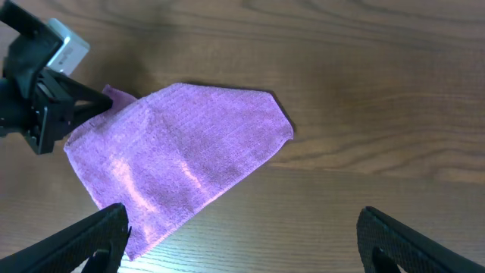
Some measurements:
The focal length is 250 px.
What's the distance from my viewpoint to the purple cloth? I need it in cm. 32.6 centimeters.
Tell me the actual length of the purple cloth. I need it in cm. 24.1 centimeters.
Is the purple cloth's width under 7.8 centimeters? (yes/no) No.
